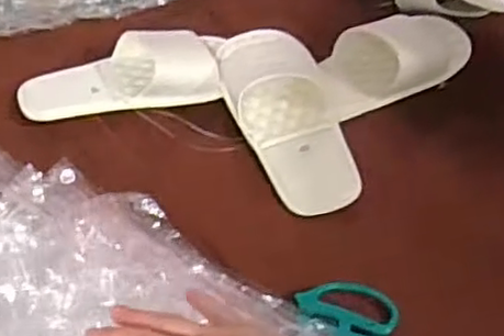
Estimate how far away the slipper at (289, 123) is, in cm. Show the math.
Opposite edges: (252, 30), (323, 215)
Real span across the line of sight ~ 19.6 cm
Span in pixels = sqrt((323 - 252)**2 + (215 - 30)**2) = 198 px
Focal length ~ 740 px
Distance from the camera = focal length * real span / span in pixels = 740 * 19.6 / 198 = 73.3 cm
